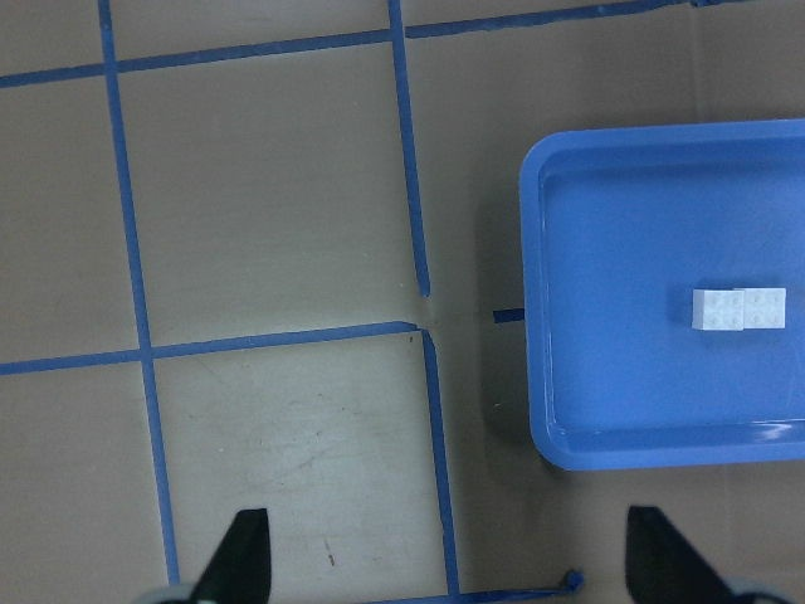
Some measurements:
Gripper needs to face the block at pixel column 717, row 307. What's the shift across and up/down, in m?

0.236 metres to the right, then 0.022 metres up

What's the approach distance from the fingertips to the block at pixel column 717, row 307, in m?

approx. 0.307 metres

